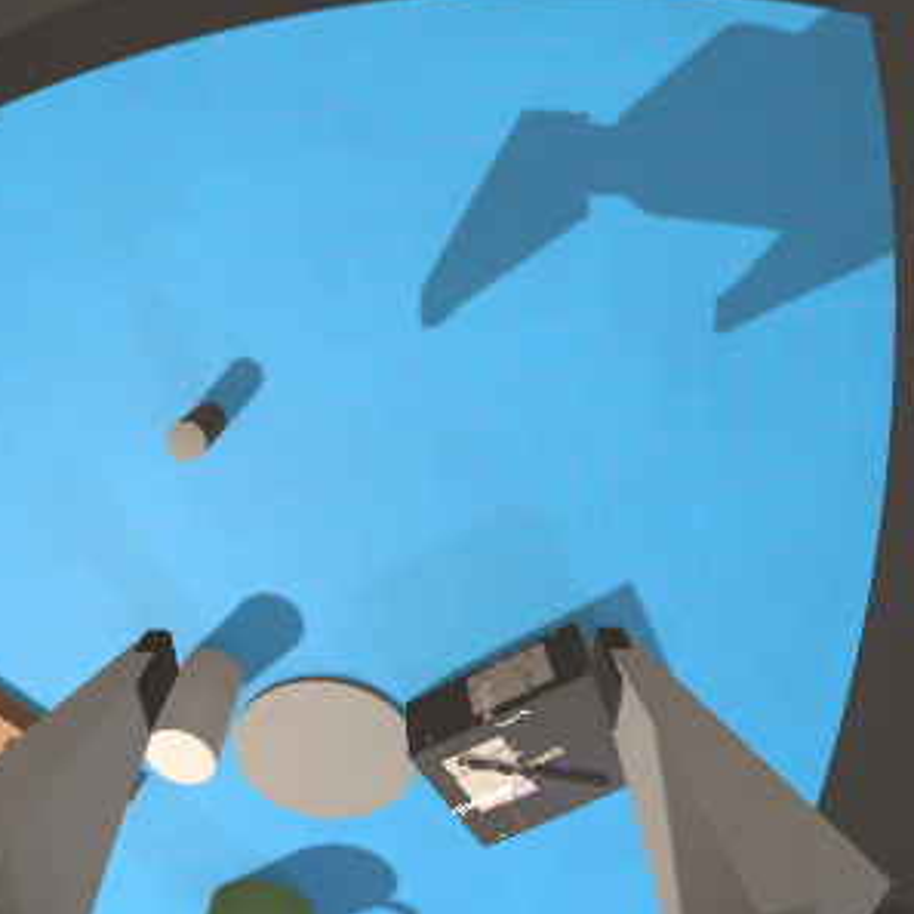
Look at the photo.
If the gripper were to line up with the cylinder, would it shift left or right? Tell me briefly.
Left!

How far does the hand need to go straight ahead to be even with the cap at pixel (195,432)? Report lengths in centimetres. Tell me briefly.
The cap at pixel (195,432) is 9.2 cm ahead.

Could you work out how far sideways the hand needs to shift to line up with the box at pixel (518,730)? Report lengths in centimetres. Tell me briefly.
I'd say 5.1 cm right.

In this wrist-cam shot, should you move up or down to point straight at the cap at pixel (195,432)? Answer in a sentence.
It has to go up to point at the cap at pixel (195,432).

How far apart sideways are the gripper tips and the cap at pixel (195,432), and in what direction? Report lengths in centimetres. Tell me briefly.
From here, 7.0 cm left.

